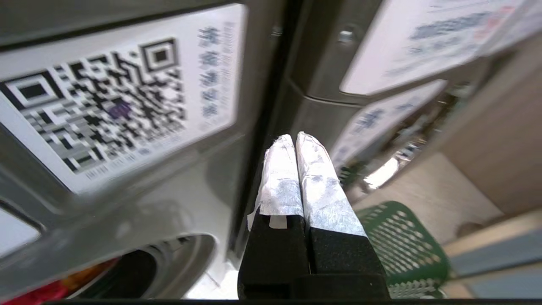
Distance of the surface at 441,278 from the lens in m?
I'd say 0.683 metres.
